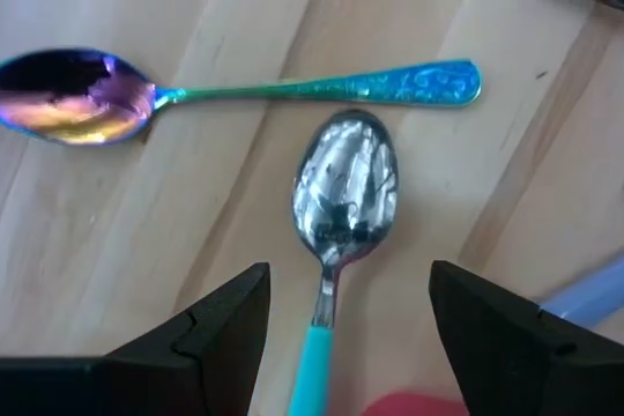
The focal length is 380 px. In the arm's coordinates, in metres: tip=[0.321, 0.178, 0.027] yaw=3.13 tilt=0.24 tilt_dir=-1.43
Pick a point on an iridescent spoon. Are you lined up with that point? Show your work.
Iridescent spoon: pixel (72, 96)
Spot straight below the gripper: (348, 254)
Error right in the image ≈ -0.099 m
Error up in the image ≈ 0.058 m
Image right, in the arm's axes = (cos(yaw), sin(yaw)) = (cos(3.13), sin(3.13)) = (-1.000, 0.012)
Image up, in the arm's axes = (-sin(yaw), cos(yaw)) = (-0.012, -1.000)
Move = error right × image right + error up × image up = -0.099 × (-1.000, 0.012) + 0.058 × (-0.012, -1.000) = (0.098, -0.059) m
Goal = tip + move = (0.321, 0.178) + (0.098, -0.059) = (0.419, 0.119) m
Distance to move = √(0.098² + (-0.059)²) = 0.114 m
Lined up (within 0.02 m)? 0.114 ≥ 0.02, so no
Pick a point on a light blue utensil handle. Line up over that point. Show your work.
Light blue utensil handle: pixel (305, 400)
Spot straight below the gripper: (348, 254)
Error right in the image ≈ -0.016 m
Error up in the image ≈ -0.059 m
Image right, in the arm's axes = (cos(yaw), sin(yaw)) = (cos(3.13), sin(3.13)) = (-1.000, 0.012)
Image up, in the arm's axes = (-sin(yaw), cos(yaw)) = (-0.012, -1.000)
Move = error right × image right + error up × image up = -0.016 × (-1.000, 0.012) + (-0.059) × (-0.012, -1.000) = (0.017, 0.059) m
Goal = tip + move = (0.321, 0.178) + (0.017, 0.059) = (0.338, 0.237) m
Distance to move = √(0.017² + 0.059²) = 0.061 m
Lined up before moving (within 0.02 m)? 0.061 ≥ 0.02, so no
